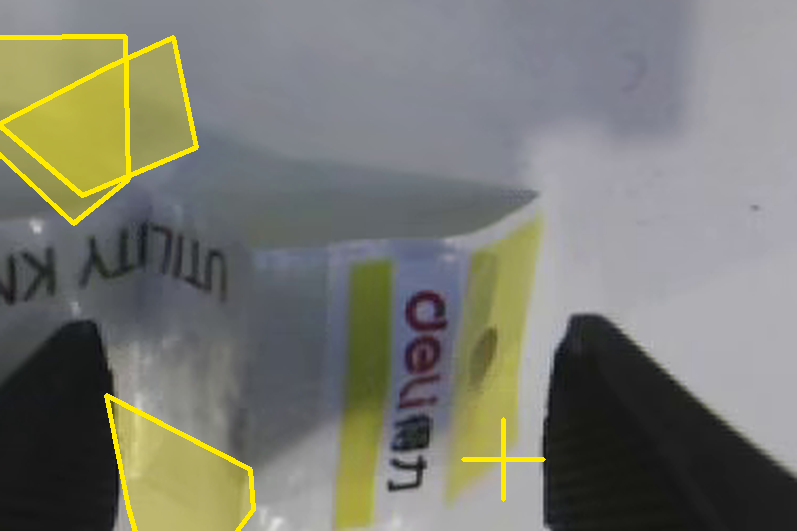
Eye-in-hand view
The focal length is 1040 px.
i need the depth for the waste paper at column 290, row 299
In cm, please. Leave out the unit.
11.2
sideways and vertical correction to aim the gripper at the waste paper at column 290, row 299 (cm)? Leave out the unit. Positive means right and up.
[-0.4, +1.0]
